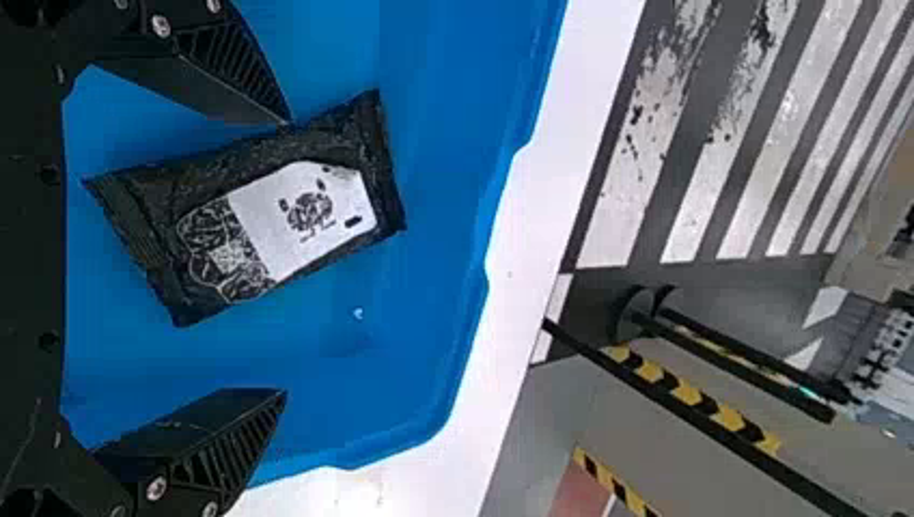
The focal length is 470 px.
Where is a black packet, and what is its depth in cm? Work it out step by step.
Position in the image: (277, 182)
Endpoints: (132, 254), (391, 174)
Span in the image = √((391 - 132)² + (254 - 174)²) = 271 px
True span ≈ 13.5 cm
Depth = focal length · true span / span in the image = 470 · 13.5 / 271 = 23.4 cm
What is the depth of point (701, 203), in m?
2.433
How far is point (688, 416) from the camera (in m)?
1.392
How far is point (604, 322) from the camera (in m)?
2.263
